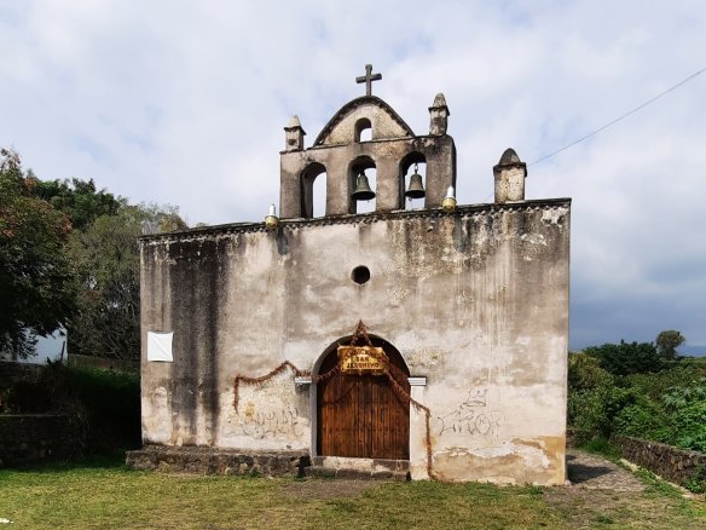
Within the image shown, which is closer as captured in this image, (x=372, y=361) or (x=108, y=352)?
(x=372, y=361)

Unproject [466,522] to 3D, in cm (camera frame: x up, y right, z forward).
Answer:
(-321, 141, 737)

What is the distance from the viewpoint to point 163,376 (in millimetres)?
12050

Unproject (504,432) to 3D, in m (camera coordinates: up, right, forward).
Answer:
(-2.85, 2.57, 10.09)

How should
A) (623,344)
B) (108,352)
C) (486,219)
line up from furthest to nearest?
(623,344)
(108,352)
(486,219)

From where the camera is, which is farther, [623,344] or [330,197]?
[623,344]

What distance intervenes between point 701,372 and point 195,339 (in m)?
22.2

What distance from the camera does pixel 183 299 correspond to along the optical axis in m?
12.2

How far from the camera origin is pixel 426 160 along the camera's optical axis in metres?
11.3

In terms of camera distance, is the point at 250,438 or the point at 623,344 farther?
the point at 623,344

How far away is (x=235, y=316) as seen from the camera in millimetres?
11783

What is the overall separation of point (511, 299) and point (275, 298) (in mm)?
4447

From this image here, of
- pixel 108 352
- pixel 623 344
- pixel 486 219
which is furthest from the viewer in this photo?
pixel 623 344

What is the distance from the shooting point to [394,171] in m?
11.4

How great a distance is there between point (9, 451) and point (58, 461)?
1.25 m

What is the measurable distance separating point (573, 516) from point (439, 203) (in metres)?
5.67

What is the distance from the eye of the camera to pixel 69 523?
23.6ft

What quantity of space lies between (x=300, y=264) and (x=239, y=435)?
140 inches

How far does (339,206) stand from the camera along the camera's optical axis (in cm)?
1170

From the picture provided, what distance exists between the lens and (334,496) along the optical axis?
29.3ft

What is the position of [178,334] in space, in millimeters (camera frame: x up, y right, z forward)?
(-1441, -3623, 12075)

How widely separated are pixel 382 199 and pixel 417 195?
2.54ft

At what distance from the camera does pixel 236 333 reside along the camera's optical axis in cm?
1172
